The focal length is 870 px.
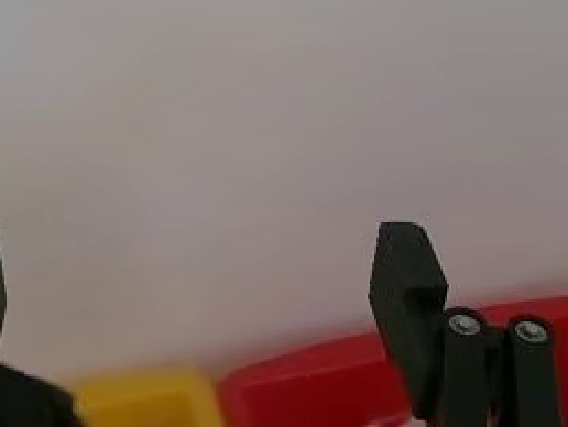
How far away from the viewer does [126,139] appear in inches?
11.21

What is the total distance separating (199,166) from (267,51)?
0.047m

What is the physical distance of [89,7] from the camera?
25.3 cm

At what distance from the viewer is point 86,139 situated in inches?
11.04

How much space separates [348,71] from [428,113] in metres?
0.040

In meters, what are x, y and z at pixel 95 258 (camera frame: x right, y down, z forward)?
(-0.069, 0.017, 0.314)

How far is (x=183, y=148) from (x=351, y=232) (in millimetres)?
83

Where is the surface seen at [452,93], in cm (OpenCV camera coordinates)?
(6.0, -4.4, 32.4)

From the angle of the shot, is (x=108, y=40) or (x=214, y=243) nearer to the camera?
(x=108, y=40)

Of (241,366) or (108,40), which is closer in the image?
(108,40)

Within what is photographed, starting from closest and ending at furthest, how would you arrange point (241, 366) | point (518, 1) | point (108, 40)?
point (108, 40) → point (518, 1) → point (241, 366)

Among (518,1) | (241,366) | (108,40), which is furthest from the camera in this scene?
(241,366)

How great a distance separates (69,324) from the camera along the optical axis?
0.331 m

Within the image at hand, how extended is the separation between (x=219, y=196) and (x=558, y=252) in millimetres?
166

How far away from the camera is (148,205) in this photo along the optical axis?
304mm

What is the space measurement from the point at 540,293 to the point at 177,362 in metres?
0.167

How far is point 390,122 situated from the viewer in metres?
0.321

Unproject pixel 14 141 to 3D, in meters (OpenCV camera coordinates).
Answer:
(-0.088, -0.023, 0.273)

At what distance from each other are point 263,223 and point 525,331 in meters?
0.178

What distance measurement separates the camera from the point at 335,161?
12.67 inches

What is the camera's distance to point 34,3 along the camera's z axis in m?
0.247

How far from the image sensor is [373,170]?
33.1cm

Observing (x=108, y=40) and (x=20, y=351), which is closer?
(x=108, y=40)
